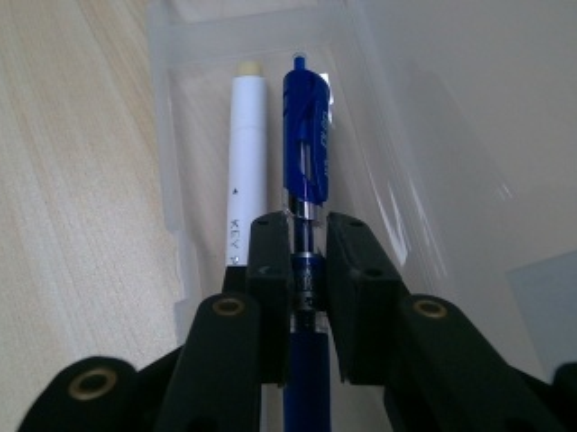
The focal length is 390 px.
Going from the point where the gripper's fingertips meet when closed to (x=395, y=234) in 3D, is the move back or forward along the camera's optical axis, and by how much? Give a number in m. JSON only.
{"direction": "forward", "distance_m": 0.024}

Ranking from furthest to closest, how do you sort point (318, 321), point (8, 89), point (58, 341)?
point (8, 89) → point (58, 341) → point (318, 321)

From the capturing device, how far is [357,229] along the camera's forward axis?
0.09m

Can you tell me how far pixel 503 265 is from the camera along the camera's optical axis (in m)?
0.14

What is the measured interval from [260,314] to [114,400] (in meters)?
0.03

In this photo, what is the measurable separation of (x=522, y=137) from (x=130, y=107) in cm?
14.8

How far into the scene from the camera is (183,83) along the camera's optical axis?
0.15 metres

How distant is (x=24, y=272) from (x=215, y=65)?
10.3 cm

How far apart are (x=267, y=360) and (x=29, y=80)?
0.15 m

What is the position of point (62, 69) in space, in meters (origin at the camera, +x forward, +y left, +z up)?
(0.151, 0.090, 0.059)

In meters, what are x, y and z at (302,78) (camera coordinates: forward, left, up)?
(0.114, -0.004, 0.040)

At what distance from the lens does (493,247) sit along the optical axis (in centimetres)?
13.7

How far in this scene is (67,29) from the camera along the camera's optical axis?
6.18 inches

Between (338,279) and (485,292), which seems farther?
(485,292)

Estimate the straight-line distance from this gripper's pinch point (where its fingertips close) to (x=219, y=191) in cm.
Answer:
4.0

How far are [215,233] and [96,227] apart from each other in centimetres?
4.1

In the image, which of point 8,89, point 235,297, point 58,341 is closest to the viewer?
point 235,297

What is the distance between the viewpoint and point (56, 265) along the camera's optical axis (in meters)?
0.13

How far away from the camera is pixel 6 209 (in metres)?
0.13

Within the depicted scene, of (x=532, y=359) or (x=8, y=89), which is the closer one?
(x=532, y=359)

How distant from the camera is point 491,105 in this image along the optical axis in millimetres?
155

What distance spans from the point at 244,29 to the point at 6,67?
0.10 m

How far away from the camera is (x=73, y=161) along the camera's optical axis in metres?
0.14

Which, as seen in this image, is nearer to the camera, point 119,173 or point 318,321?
point 318,321

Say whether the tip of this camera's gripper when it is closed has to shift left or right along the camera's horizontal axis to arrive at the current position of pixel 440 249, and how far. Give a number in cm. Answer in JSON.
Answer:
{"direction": "right", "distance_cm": 4.9}

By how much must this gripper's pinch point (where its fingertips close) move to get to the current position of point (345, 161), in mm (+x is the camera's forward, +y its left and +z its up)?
(31, -18, 26)

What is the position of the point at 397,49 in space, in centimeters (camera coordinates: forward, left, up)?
(16.2, -4.4, 6.8)
